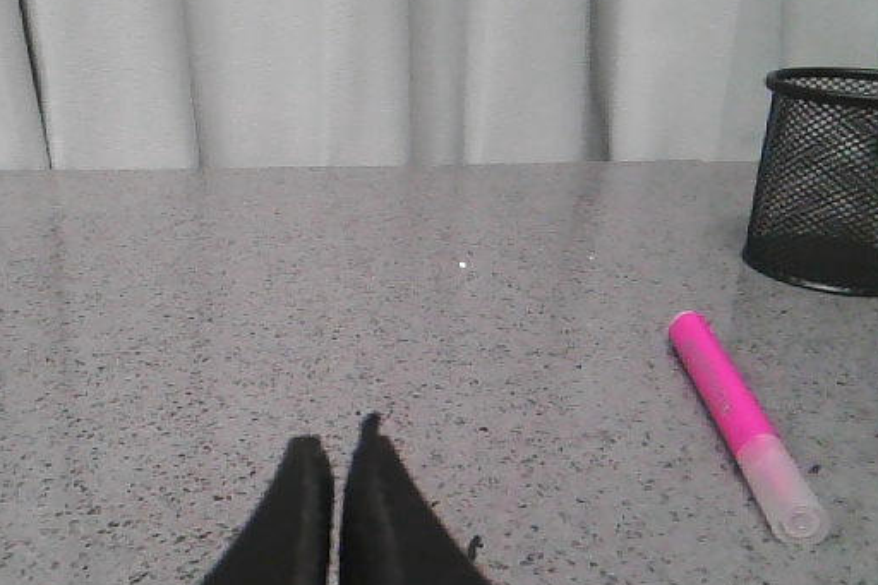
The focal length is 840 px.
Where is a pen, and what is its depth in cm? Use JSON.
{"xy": [791, 508], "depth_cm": 24.4}
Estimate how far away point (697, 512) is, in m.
0.259
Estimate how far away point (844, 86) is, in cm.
43.9
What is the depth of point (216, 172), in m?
0.606
